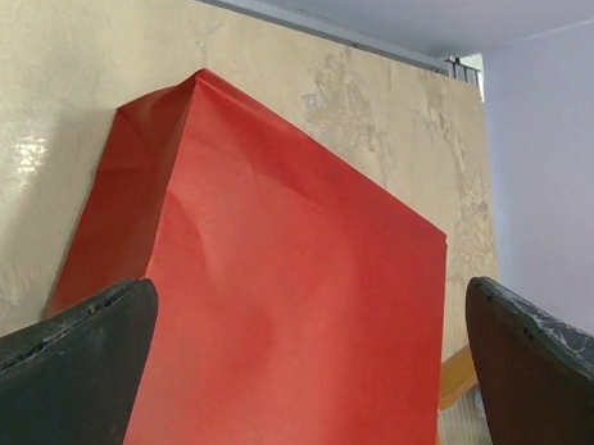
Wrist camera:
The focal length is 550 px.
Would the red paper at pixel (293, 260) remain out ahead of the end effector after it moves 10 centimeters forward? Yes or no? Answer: No.
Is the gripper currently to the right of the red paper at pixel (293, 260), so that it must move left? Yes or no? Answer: Yes.
